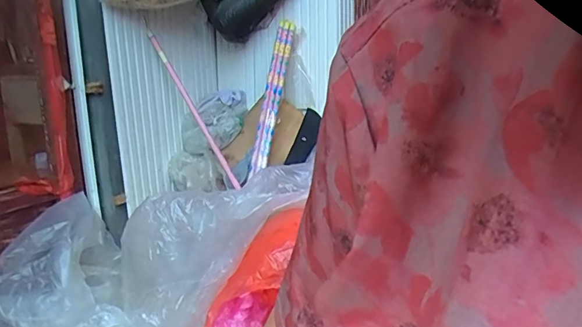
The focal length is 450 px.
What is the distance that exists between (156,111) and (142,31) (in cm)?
23.7

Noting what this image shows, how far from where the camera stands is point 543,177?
13.9 cm

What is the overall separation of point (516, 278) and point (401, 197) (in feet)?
0.156

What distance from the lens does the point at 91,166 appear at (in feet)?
4.009

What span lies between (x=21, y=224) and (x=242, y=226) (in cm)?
57.0

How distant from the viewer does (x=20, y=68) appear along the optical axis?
1363mm

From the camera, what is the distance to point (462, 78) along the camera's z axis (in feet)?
0.564

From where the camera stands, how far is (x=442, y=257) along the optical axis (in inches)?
6.62

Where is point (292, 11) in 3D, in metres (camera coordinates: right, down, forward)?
(0.004, -0.454, 1.359)

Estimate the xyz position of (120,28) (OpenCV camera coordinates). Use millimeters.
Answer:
(-435, -344, 1159)

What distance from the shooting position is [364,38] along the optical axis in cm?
20.5

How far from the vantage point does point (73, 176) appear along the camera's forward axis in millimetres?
1219

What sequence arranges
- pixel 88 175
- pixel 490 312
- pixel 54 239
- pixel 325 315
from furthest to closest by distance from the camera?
pixel 88 175
pixel 54 239
pixel 325 315
pixel 490 312

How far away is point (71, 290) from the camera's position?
1.069m

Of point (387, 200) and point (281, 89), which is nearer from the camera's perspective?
point (387, 200)

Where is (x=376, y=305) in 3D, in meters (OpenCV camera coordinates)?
(0.033, 0.055, 0.175)

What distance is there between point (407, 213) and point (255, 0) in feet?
4.219

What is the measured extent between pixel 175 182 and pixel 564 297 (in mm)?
1346

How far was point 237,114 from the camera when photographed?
1.436 m

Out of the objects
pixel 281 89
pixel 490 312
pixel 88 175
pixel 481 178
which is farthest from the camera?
pixel 281 89

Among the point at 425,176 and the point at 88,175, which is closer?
the point at 425,176

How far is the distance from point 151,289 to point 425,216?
972 millimetres

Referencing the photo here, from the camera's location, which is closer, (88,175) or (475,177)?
(475,177)
